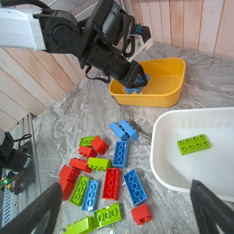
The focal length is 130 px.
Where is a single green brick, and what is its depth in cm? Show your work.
Position in the image: (193, 144)
Edge pixels: (179, 148), (207, 140)
Apparent size = √((207 - 179)² + (148 - 140)²) = 29 px
Real size ≈ 6.4 cm
Distance from the camera = focal length · real size / apparent size = 130 · 6.4 / 29 = 28.7 cm
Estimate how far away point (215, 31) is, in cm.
44.8
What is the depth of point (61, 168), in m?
0.382
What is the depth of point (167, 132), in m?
0.342
